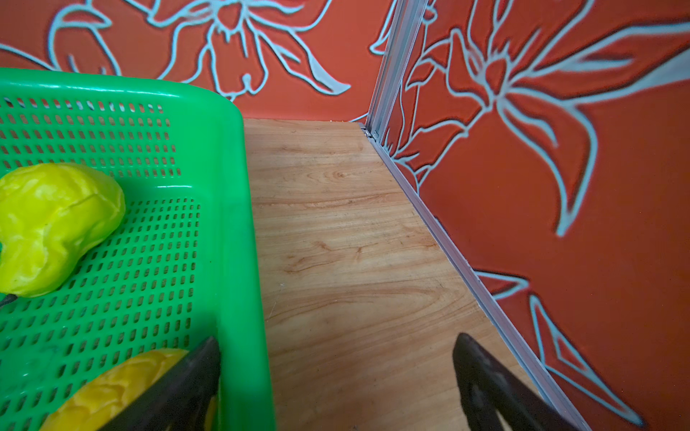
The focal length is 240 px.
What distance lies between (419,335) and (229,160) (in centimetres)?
20.5

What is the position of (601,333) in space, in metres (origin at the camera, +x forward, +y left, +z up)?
(0.208, -0.228, -0.099)

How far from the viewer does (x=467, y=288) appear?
25.3 centimetres

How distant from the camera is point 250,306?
108 mm

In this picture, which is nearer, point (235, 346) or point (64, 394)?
point (235, 346)

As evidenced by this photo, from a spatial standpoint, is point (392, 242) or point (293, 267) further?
point (392, 242)

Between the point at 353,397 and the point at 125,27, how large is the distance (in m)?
0.496

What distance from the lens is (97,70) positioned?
0.348 meters

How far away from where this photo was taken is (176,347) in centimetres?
16.6

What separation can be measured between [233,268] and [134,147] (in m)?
0.195

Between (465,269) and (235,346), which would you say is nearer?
(235,346)

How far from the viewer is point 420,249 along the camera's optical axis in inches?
11.05

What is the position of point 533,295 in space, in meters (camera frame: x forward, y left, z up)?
(0.259, -0.211, -0.086)

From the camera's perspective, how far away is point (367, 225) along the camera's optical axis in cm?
29.2

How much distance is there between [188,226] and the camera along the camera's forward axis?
0.236 metres

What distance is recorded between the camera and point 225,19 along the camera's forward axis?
14.06 inches

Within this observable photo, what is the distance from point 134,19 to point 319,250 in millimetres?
389

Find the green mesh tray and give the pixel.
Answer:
(231, 186)
